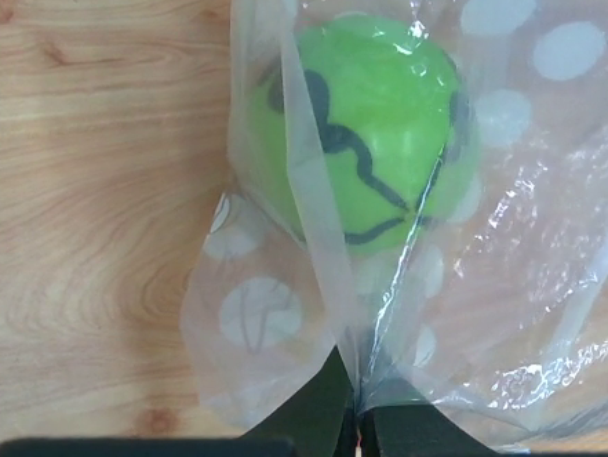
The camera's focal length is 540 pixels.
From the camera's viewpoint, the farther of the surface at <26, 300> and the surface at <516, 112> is the surface at <516, 112>.
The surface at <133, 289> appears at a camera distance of 0.211 meters.
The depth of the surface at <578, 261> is 0.279 meters.
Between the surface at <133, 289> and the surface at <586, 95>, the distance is 0.248 meters.
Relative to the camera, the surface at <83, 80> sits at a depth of 0.210 meters.
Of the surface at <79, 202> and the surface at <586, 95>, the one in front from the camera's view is the surface at <79, 202>.
